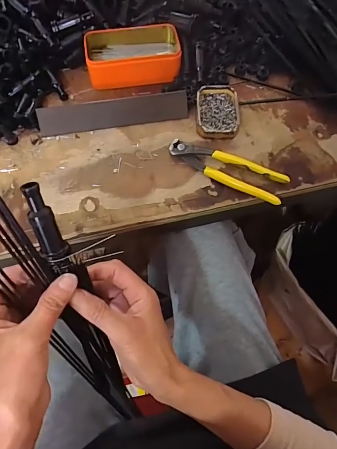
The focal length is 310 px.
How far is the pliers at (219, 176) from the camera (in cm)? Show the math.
Edges: (174, 139), (284, 183)
Actual size across the line of sight ≈ 16.4 cm
Size in the image = √((284 - 174)² + (183 - 139)²) = 118 px
Distance = focal length × actual size / size in the image = 310 × 16.4 / 118 = 43.1 cm
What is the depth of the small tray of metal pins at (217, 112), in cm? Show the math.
Edges: (217, 85), (217, 139)
Actual size across the line of sight ≈ 8.0 cm
Size in the image = 139 - 85 = 54 px
Distance = focal length × actual size / size in the image = 310 × 8.0 / 54 = 45.9 cm
